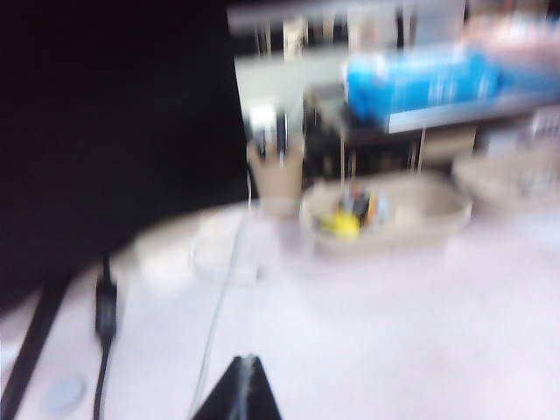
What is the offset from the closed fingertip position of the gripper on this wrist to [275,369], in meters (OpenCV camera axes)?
(-0.001, 0.098, 0.247)

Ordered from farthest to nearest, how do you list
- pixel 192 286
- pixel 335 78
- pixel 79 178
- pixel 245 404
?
pixel 335 78
pixel 192 286
pixel 79 178
pixel 245 404

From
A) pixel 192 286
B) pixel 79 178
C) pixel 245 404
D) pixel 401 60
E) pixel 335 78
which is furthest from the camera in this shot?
pixel 335 78

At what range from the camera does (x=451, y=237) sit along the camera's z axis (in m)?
0.470

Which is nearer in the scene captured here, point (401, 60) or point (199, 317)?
point (199, 317)

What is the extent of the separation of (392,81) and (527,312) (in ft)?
0.980

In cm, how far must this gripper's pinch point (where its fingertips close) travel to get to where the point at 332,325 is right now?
29.4

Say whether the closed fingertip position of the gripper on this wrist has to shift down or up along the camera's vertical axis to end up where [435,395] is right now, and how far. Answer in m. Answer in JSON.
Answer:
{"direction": "down", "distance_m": 0.104}

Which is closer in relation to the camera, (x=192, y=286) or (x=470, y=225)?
(x=192, y=286)

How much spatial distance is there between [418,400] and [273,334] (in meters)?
0.135

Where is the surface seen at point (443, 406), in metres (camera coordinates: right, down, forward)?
(0.117, 0.146, 0.299)

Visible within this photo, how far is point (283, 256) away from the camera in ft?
1.544

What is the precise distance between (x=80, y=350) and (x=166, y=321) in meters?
0.082

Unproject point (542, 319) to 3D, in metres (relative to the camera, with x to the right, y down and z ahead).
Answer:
(0.229, 0.097, 0.357)

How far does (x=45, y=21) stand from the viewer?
319 millimetres

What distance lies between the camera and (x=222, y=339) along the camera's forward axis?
0.375 m

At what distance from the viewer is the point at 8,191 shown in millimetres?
342

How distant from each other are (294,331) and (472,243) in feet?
0.766

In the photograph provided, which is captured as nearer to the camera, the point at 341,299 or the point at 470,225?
the point at 341,299

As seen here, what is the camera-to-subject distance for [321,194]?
490 mm

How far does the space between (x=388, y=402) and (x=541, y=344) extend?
0.472 feet

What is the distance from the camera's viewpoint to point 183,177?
1.599ft

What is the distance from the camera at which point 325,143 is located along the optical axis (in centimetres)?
55.6

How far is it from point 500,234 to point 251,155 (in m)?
0.314

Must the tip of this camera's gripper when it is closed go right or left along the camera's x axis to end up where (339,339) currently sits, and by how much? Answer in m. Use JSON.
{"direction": "right", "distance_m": 0.056}

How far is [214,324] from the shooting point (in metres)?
0.392

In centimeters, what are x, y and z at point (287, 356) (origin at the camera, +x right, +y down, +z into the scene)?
(0.0, 12.8, 35.1)
